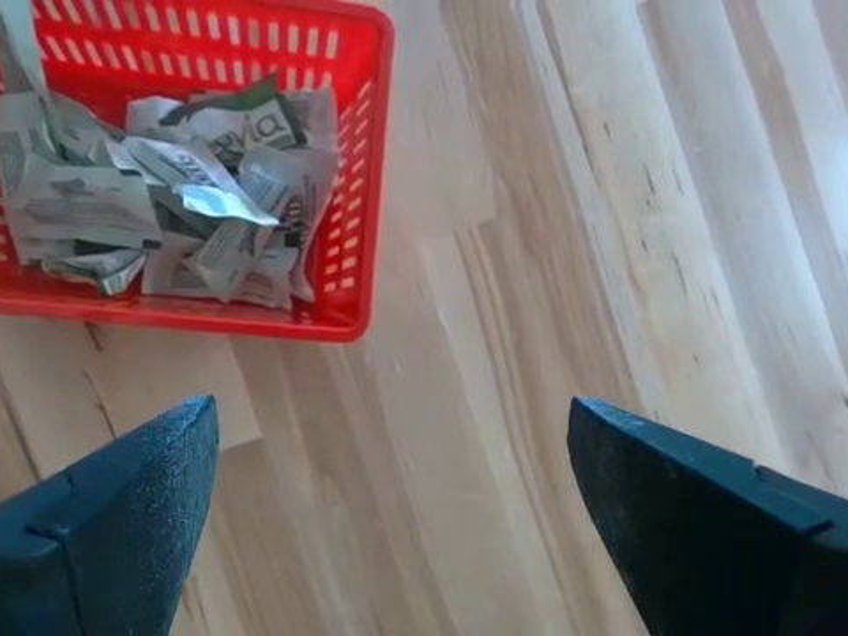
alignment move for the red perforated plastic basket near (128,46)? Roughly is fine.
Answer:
Left by 9 cm, then up by 8 cm
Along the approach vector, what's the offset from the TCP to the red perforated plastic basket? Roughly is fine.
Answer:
~14 cm
